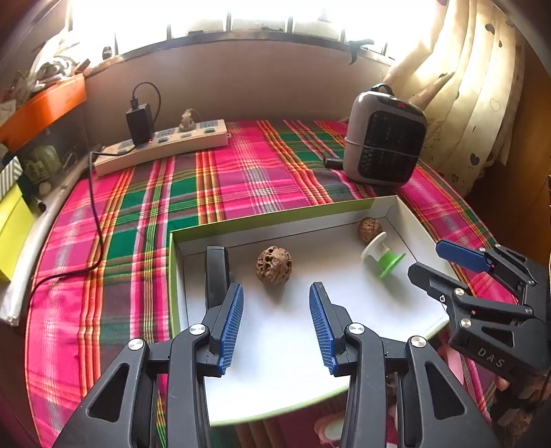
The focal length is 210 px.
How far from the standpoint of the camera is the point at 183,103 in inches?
15.36

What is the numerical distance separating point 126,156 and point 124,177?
0.041m

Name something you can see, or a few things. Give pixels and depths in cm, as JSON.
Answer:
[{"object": "shallow white box", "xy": [406, 221], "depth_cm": 20.5}, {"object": "brown walnut", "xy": [274, 264], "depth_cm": 15.7}, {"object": "grey fan heater", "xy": [384, 138], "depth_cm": 22.4}, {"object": "green-and-white spool", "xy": [382, 254], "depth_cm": 17.5}, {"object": "power strip", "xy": [162, 146], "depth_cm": 29.3}]

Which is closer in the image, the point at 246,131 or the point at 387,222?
the point at 387,222

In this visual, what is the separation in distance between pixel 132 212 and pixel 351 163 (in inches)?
11.39

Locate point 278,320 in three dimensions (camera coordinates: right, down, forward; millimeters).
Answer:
(3, 66, 155)

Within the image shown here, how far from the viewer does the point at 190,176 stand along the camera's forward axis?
0.883ft

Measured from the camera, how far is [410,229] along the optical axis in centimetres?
20.2

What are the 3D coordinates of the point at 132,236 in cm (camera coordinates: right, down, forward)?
(-15.9, 0.2, 19.7)

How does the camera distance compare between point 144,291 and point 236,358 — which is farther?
point 144,291

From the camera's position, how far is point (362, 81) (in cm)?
41.9

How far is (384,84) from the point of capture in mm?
224

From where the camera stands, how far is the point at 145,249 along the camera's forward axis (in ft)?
0.616

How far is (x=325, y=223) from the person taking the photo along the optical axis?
21.2 centimetres

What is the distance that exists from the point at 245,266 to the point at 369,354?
137mm

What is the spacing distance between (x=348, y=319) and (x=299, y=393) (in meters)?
0.082

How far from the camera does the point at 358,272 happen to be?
0.613 ft

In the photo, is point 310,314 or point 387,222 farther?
point 387,222
